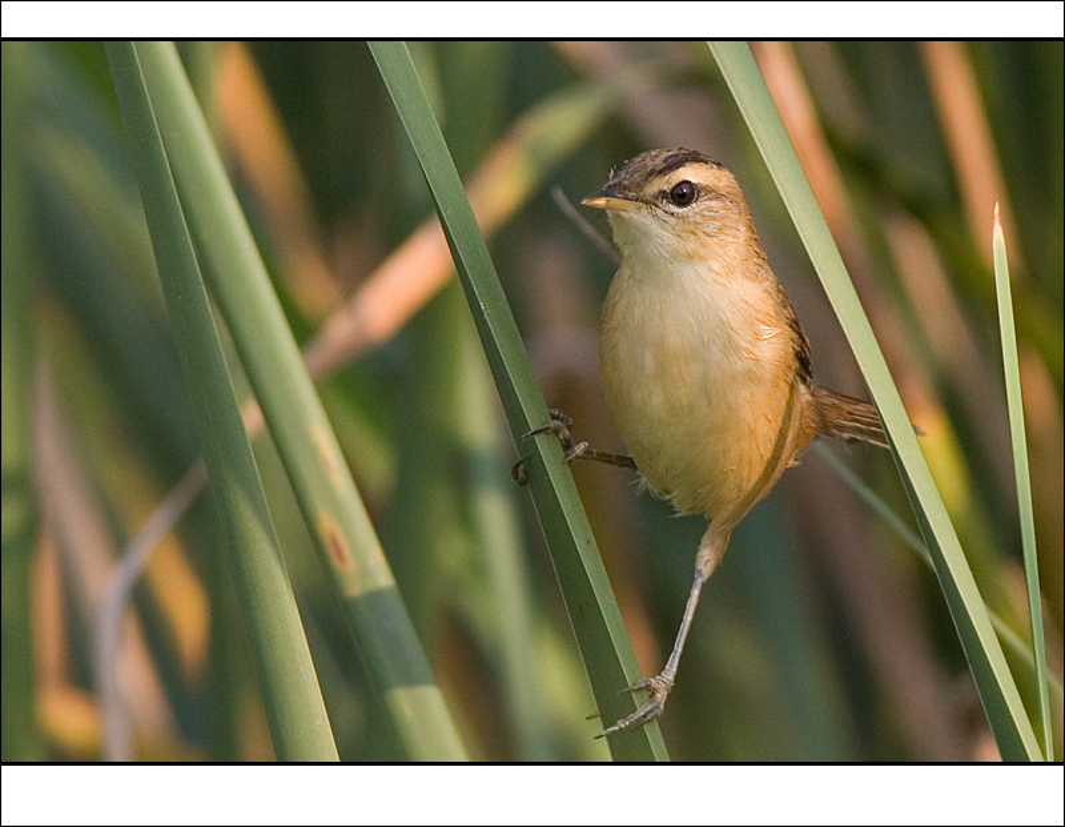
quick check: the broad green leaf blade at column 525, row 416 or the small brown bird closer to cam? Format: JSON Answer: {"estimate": "broad green leaf blade"}
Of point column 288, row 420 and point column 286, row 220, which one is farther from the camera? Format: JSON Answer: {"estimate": "point column 286, row 220"}
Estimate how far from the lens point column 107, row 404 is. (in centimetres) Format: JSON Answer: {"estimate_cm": 33.9}
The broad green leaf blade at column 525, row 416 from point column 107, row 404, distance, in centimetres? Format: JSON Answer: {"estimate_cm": 16.3}
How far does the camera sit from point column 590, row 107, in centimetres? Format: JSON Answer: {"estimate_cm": 29.5}
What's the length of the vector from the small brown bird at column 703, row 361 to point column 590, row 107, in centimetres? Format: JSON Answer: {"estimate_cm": 7.3}
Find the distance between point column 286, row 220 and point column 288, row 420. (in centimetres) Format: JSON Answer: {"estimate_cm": 14.3}
